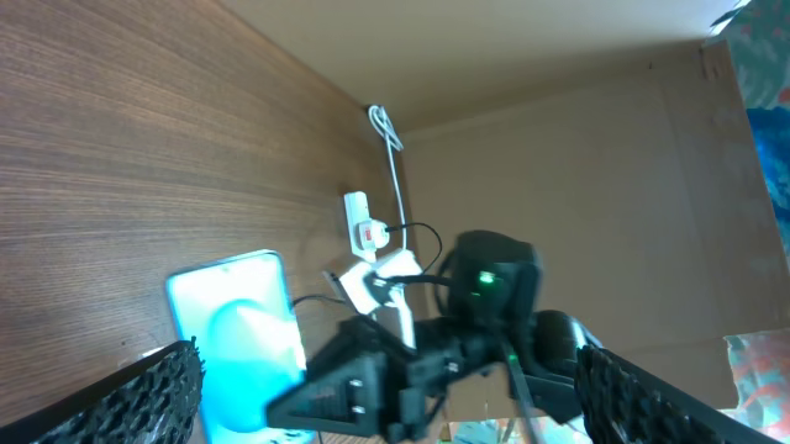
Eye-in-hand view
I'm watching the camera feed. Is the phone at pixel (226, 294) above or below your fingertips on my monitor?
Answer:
above
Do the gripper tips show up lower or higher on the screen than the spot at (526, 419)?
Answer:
higher
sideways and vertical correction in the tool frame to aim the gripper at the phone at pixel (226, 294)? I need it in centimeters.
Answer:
11.0 centimeters to the left and 8.4 centimeters down
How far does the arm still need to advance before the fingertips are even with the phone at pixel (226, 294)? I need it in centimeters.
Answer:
14.2 centimeters
